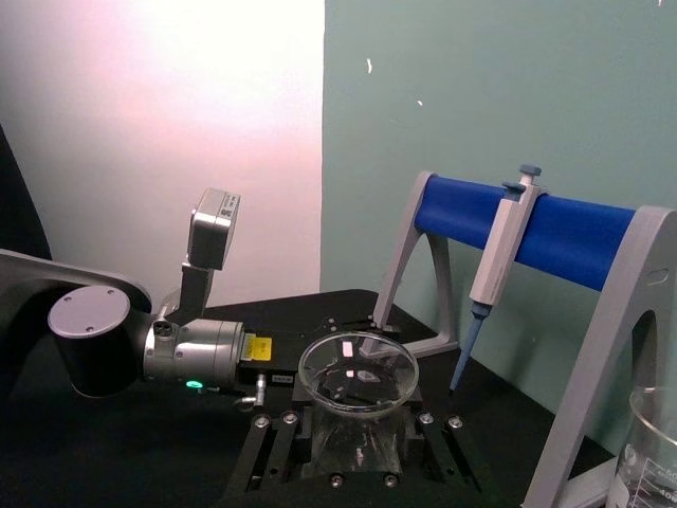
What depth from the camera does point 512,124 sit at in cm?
52.3

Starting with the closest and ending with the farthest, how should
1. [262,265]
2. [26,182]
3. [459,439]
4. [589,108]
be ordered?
1. [459,439]
2. [589,108]
3. [26,182]
4. [262,265]

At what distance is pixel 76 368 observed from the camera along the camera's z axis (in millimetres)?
325

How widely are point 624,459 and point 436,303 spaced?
1.263ft

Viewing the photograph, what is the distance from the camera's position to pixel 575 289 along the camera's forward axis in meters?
0.47

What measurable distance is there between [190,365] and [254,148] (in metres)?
0.73

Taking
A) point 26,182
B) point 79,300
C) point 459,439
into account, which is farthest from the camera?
point 26,182

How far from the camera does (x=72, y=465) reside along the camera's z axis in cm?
39.8

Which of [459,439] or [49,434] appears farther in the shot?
[49,434]

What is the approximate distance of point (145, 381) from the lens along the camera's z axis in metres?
0.35

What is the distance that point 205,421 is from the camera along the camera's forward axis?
0.46 m

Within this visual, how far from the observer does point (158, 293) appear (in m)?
1.01

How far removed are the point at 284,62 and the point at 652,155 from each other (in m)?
0.78

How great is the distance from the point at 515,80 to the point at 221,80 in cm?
64.5

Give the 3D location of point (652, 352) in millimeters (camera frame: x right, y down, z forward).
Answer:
(269, 84, 351)

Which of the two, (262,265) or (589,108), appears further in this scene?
(262,265)

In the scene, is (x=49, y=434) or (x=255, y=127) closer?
(x=49, y=434)

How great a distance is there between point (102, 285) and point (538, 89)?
50.9 cm

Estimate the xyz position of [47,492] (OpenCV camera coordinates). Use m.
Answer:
(-0.256, 0.212, 0.367)

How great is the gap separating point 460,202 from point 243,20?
27.53 inches

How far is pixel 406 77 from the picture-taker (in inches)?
27.99

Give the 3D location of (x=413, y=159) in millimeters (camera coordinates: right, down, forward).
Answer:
(133, -163, 717)

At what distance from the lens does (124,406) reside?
484mm
